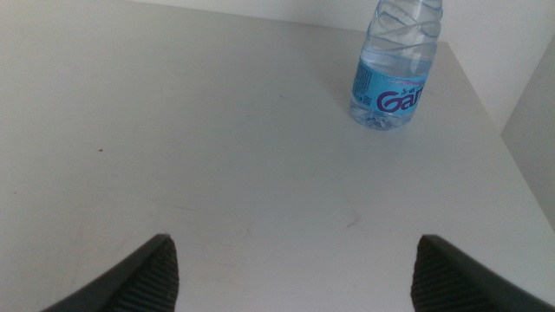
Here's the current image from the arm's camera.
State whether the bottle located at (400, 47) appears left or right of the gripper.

right

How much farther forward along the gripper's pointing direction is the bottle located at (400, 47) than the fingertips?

258 mm

